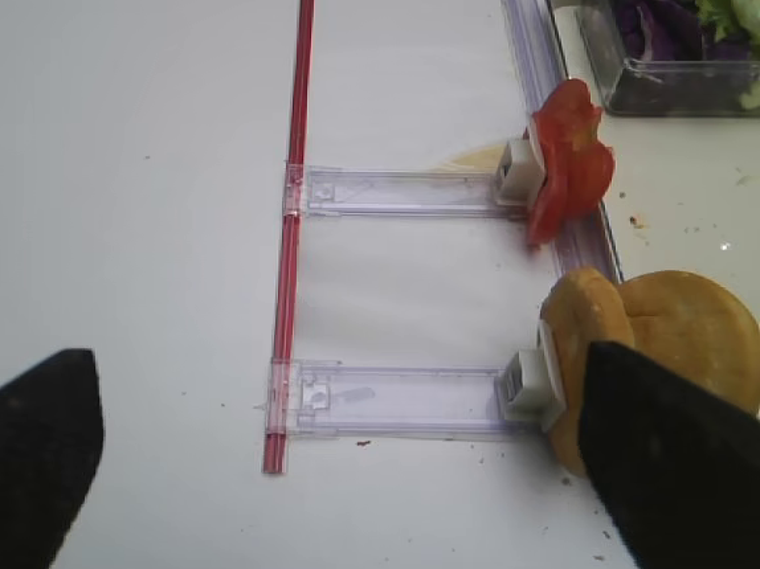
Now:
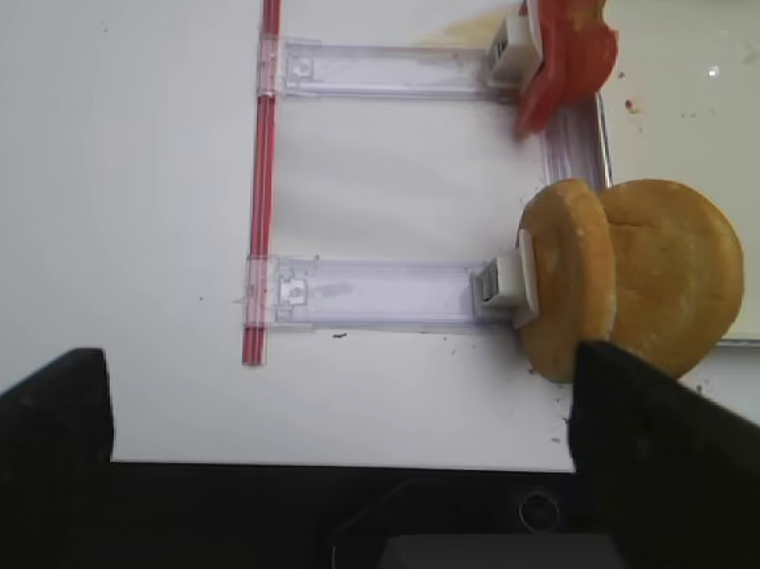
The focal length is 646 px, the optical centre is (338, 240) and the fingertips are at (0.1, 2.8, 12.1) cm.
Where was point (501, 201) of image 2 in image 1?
[518, 308]
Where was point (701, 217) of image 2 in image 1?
[714, 299]
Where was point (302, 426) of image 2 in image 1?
[324, 541]
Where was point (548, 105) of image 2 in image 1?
[555, 214]
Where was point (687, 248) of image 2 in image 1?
[705, 329]
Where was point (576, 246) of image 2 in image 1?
[594, 322]
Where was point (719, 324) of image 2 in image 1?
[747, 400]
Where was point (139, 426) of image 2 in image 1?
[150, 544]
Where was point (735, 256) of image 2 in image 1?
[752, 330]
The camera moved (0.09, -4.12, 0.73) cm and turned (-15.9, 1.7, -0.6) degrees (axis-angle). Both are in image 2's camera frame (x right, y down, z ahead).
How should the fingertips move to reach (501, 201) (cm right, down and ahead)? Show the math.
Match in image 1: (518, 308)
Lens distortion: small
Without the rotation = (518, 308) rotated by (15.9, -1.7, 0.6) degrees = (499, 129)
Shift in y = 129 - 201 = -72 px
Pixels from centre = 129 - 240 = -111 px
Depth = (focal length * move down - pixels from centre * move ahead) / shift = (646 * (-4.12) - (-111) * 0.73) / (-72) = (-2661.52 - (-81.03)) / (-72) = -2580.49 / (-72) = 35.8 cm
Right of the camera = (x - centre x) * depth / focal length = (501 - 338) * 35.8 / 646 = 9.0 cm
Down from the camera = (y - centre y) * depth / focal length = (201 - 240) * 35.8 / 646 = -2.2 cm
From the fingertips = (right, down, depth) - fingertips = (9.0, -2.2, 35.8) - (0.1, 2.8, 12.1) = (8.9, -5.0, 23.7) cm
Is that point where the fingertips would close? no
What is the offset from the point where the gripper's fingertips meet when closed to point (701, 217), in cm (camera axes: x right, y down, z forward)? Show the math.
Match in image 1: (714, 299)
Lens distortion: small
Without the rotation = (714, 299) rotated by (15.9, -1.7, 0.6) degrees = (693, 123)
Shift in y = 123 - 217 = -94 px
Pixels from centre = 123 - 240 = -117 px
Depth = (focal length * move down - pixels from centre * move ahead) / shift = (646 * (-4.12) - (-117) * 0.73) / (-94) = (-2661.52 - (-85.41)) / (-94) = -2576.11 / (-94) = 27.4 cm
Right of the camera: about 15.2 cm
Down from the camera: about -1.0 cm
From the fingertips = (right, down, depth) - fingertips = (15.2, -1.0, 27.4) - (0.1, 2.8, 12.1) = (15.1, -3.8, 15.3) cm
Is that point where the fingertips would close? no
